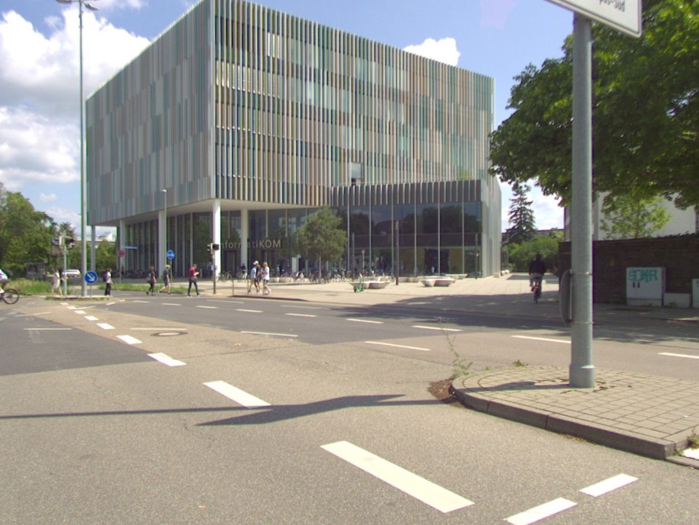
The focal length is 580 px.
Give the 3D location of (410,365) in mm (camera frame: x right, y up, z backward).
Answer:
(855, -1419, -8284)

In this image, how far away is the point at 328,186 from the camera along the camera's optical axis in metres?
65.5

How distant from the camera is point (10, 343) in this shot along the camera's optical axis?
11583mm

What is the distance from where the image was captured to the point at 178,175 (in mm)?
62298

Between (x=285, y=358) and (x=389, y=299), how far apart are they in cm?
2066

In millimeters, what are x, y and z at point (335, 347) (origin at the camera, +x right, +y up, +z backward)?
(-257, -1456, -10171)

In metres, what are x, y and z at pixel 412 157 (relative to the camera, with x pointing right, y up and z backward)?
(7.87, 12.98, -74.71)

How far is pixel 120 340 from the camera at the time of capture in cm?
1187

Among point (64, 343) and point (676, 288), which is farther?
point (676, 288)

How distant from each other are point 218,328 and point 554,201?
65.9 feet

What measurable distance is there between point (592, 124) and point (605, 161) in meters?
11.1

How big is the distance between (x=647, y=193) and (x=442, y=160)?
179 ft

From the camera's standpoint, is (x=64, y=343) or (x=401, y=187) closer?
(x=64, y=343)

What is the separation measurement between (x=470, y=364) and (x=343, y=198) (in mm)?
57527

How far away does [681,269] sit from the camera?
20.4 meters

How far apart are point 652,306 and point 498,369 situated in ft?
51.6

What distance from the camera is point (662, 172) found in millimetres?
20913

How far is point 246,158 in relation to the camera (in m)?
58.8

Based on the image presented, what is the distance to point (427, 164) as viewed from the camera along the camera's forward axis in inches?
2993

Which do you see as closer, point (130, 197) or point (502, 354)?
point (502, 354)

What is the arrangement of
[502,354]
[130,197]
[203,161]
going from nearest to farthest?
[502,354] < [203,161] < [130,197]

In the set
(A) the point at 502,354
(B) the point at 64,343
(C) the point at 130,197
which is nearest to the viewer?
(A) the point at 502,354

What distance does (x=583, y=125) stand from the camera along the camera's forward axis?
616 centimetres
